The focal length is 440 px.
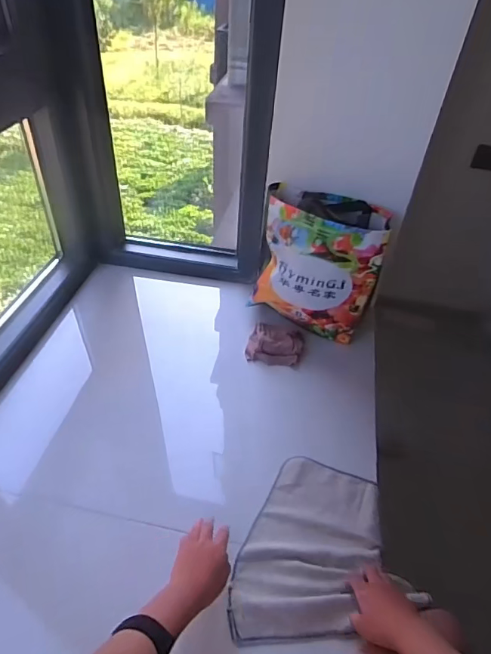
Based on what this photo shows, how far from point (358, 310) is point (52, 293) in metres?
0.769

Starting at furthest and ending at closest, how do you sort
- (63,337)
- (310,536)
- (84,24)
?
1. (63,337)
2. (84,24)
3. (310,536)

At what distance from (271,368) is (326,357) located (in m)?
0.141

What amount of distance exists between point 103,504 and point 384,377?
4.454ft

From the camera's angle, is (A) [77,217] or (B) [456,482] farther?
(B) [456,482]

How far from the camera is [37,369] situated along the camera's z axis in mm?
1416

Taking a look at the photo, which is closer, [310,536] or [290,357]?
[310,536]

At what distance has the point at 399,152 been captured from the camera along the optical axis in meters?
1.005

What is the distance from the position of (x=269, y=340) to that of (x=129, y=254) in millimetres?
548

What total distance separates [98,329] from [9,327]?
61.1cm

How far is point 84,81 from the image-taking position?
1016mm

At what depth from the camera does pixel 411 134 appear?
96.6cm

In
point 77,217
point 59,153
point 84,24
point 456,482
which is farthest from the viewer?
point 456,482

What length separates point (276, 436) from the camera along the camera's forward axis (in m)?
1.086

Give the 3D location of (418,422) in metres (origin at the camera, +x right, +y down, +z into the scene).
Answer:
(0.784, 0.432, 2.003)

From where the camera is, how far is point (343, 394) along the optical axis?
994 millimetres

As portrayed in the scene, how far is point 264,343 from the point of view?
105.5 cm

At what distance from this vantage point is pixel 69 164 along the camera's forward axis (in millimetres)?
1094

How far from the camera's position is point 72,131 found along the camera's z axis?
1.059 metres

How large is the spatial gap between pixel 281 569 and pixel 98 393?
112.2cm

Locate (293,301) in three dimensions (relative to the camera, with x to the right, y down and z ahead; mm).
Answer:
(113, -60, 1044)

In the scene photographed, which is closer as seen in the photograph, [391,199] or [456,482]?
[391,199]

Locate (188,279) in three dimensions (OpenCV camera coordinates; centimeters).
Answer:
(-17.0, -14.3, 131.9)
